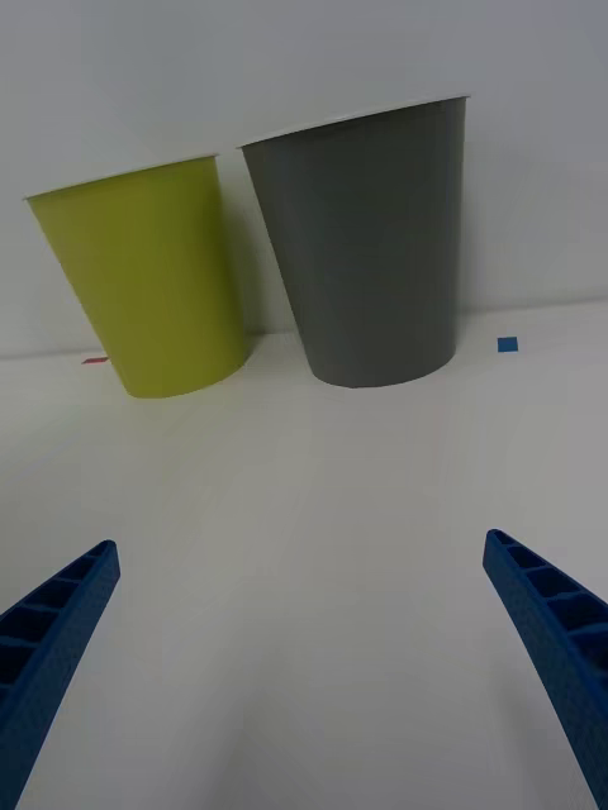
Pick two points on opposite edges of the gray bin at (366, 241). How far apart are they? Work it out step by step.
Actual span ≈ 23.0 cm
Edges: (353, 119), (409, 379)
Span in the image = √((409 − 353)² + (379 − 119)²) = 266 px
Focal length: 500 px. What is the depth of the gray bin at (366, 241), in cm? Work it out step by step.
Depth = focal length × actual span ÷ span in the image = 500 × 23.0 ÷ 266 = 43.2 cm
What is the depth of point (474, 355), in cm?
50.4
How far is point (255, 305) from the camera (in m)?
0.677
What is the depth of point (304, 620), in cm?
26.2
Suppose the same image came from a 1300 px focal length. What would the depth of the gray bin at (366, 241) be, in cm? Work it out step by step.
Depth = focal length × actual span ÷ span in the image = 1300 × 23.0 ÷ 266 = 112.4 cm
